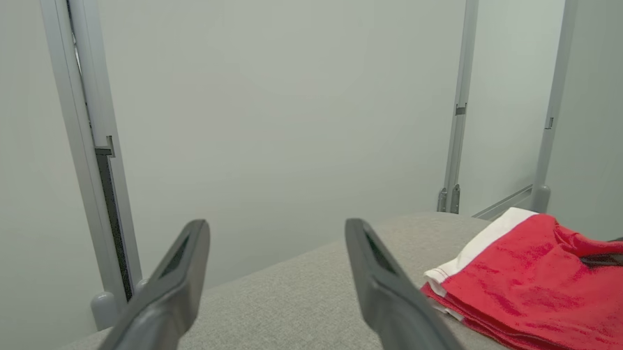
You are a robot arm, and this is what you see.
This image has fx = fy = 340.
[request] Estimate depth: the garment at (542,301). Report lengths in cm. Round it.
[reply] About 26 centimetres.
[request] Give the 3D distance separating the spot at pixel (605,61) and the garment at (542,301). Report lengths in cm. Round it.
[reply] About 98 centimetres.
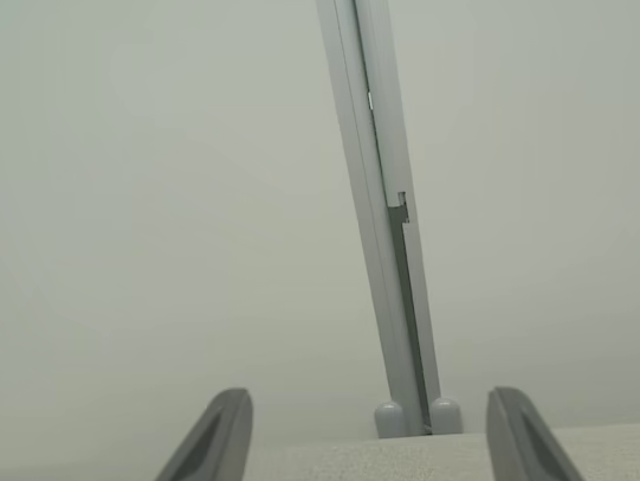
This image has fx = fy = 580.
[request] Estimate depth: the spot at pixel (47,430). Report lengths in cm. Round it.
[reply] About 86 centimetres.
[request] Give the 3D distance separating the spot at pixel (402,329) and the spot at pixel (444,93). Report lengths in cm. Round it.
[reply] About 27 centimetres.
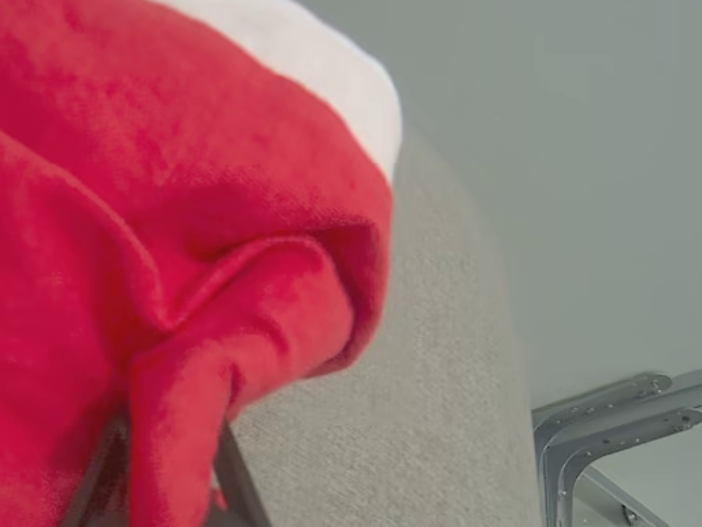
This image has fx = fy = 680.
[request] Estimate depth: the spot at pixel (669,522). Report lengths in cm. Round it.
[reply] About 112 centimetres.
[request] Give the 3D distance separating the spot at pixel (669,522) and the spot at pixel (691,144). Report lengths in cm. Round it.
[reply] About 68 centimetres.
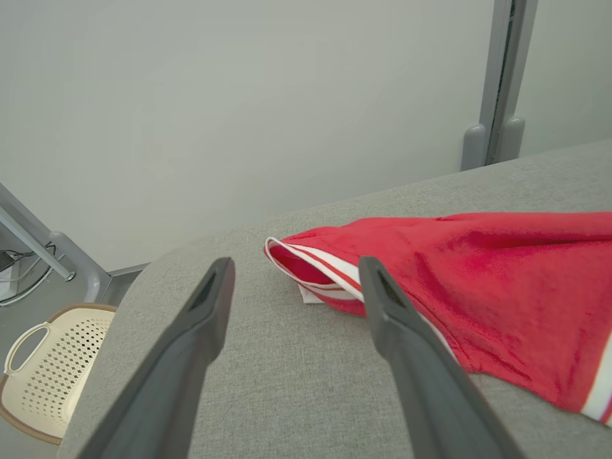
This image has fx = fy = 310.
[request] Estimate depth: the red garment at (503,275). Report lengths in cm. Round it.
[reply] About 17 centimetres.
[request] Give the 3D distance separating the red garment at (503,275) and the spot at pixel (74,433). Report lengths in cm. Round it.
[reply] About 33 centimetres.
